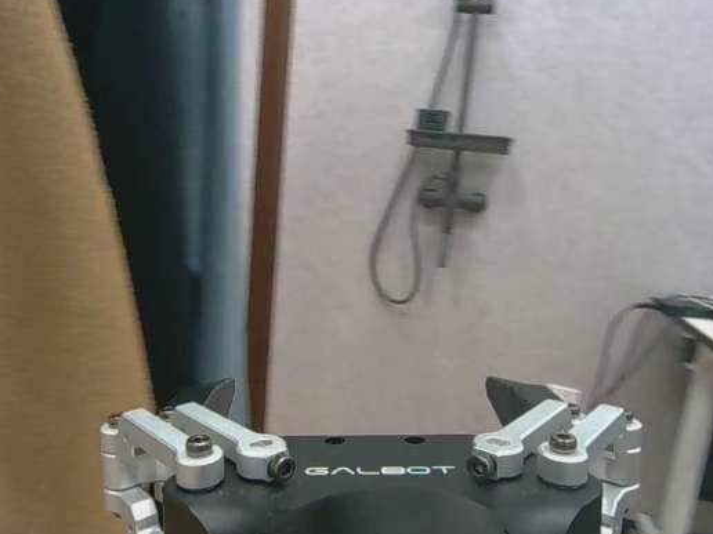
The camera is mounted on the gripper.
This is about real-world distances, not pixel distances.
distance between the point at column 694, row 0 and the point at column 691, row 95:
0.8ft
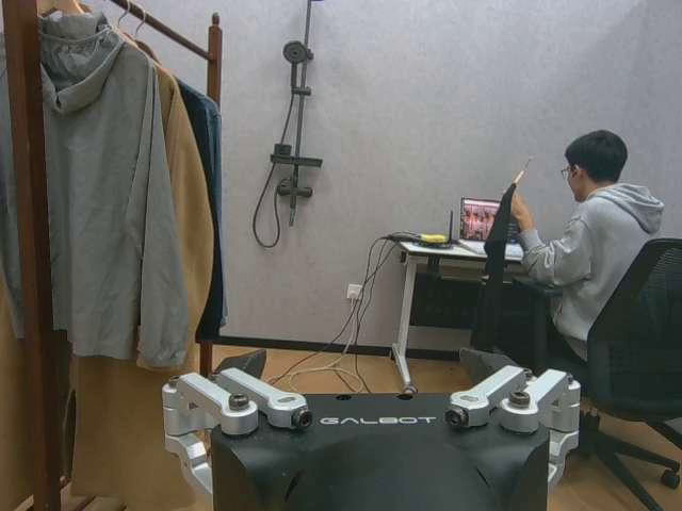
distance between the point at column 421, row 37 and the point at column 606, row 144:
3.9ft
